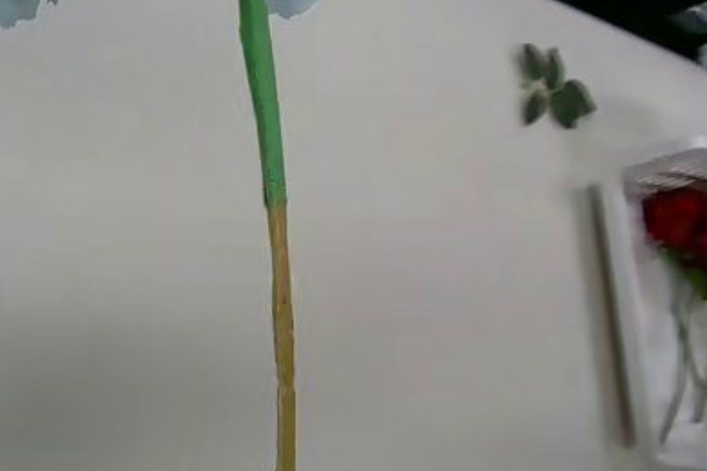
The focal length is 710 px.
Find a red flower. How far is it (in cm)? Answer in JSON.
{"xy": [684, 216], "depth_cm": 82.9}
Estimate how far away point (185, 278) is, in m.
0.487
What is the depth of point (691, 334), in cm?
90.5
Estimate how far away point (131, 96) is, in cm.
48.2
